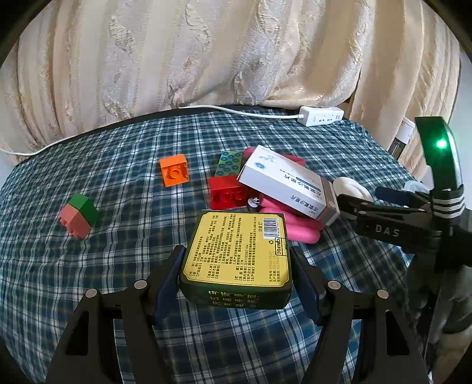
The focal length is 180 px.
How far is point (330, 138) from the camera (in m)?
0.358
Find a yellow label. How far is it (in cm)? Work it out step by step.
Pixel: (239, 257)
Opposite edges: (191, 246), (287, 251)
Size in pixels = sqrt((287 - 191)**2 + (251 - 246)**2) = 96 px
Actual size ~ 5.9 cm
Depth = focal length * actual size / size in pixels = 180 * 5.9 / 96 = 11.1 cm
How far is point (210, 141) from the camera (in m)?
0.298
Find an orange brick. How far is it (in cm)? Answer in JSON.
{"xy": [175, 170], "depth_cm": 20.7}
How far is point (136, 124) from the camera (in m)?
0.346
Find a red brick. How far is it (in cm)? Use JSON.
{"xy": [227, 192], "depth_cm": 18.0}
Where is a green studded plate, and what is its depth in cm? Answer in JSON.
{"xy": [229, 162], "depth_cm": 23.4}
